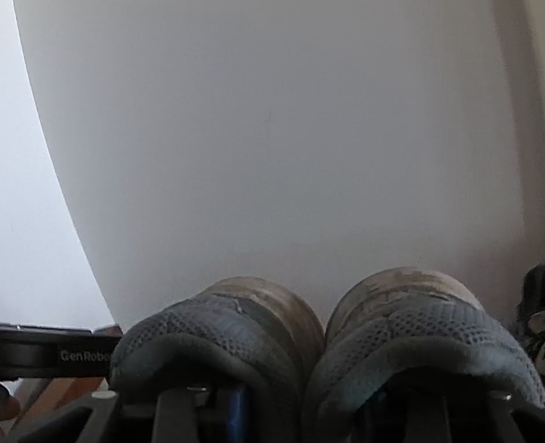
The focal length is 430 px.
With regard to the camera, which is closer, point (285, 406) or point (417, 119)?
point (285, 406)

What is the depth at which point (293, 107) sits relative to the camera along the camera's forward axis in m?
0.40

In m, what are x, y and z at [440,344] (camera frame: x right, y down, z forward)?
(0.033, 0.024, 0.079)

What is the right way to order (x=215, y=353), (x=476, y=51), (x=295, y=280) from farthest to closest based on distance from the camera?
(x=295, y=280) > (x=476, y=51) > (x=215, y=353)

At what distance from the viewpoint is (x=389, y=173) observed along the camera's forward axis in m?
0.41

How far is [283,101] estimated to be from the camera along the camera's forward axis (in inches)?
15.87

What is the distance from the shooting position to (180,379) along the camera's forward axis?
0.09m

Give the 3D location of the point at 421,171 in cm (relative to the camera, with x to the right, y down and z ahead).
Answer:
(14.5, -5.1, 40.8)

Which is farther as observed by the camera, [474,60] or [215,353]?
[474,60]

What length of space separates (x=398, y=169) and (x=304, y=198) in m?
0.10

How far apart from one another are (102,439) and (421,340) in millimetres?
65

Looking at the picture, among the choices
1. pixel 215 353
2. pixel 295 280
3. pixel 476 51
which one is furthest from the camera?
pixel 295 280

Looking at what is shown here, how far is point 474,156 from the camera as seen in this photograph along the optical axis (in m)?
0.39

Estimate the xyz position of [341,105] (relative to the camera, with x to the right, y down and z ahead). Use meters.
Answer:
(0.063, -0.110, 0.397)

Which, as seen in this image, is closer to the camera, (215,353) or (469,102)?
(215,353)

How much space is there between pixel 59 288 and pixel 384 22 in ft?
1.57

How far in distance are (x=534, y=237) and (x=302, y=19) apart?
33.1 centimetres

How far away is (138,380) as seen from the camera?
0.300 feet

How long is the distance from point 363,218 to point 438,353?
362 millimetres

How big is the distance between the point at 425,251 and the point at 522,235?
0.368 ft

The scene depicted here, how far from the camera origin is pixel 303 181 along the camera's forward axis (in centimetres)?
43.0

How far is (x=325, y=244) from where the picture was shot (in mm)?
451

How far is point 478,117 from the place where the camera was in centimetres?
37.9
